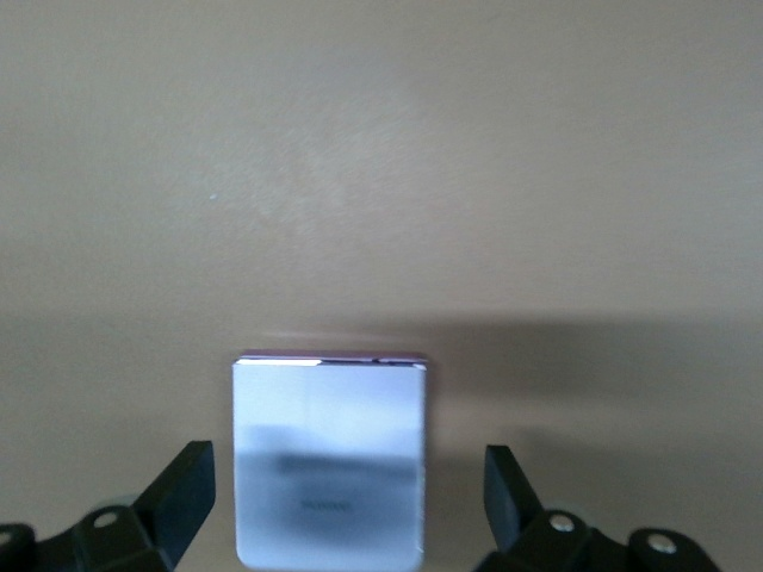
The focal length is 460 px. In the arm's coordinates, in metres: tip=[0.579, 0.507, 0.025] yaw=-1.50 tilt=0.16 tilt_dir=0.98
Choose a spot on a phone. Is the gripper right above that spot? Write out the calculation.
Phone: at (329, 459)
Spot straight below the gripper: (361, 439)
Error right in the image ≈ -0.014 m
Error up in the image ≈ -0.008 m
Image right, in the arm's axes = (cos(yaw), sin(yaw)) = (cos(-1.50), sin(-1.50)) = (0.071, -0.997)
Image up, in the arm's axes = (-sin(yaw), cos(yaw)) = (0.997, 0.071)
Move = error right * image right + error up * image up = -0.014 * (0.071, -0.997) + (-0.008) * (0.997, 0.071) = (-0.009, 0.013) m
Goal = tip + move = (0.579, 0.507) + (-0.009, 0.013) = (0.570, 0.520) m
Distance to move = sqrt((-0.009)^2 + 0.013^2) = 0.016 m
Lined up (within 0.02 m)? 0.016 < 0.02, so yes
